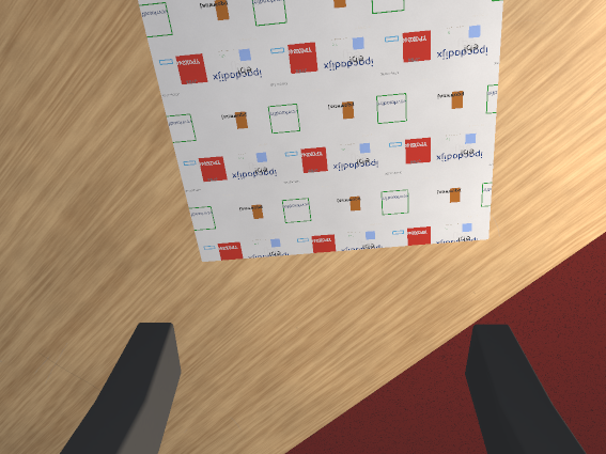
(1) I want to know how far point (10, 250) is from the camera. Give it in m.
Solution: Seen from the camera, point (10, 250) lies at a depth of 0.439m.
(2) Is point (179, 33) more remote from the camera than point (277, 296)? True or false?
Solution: false
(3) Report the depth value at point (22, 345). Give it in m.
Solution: From the lens, point (22, 345) is about 0.489m away.
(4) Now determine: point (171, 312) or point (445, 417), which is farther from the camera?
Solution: Of the two, point (171, 312) and point (445, 417), the farther is point (445, 417).
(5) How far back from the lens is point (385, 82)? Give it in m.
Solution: In camera coordinates, point (385, 82) has a depth of 0.364m.
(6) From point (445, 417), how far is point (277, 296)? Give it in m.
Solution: The Euclidean distance from point (445, 417) to point (277, 296) measures 1.225m.
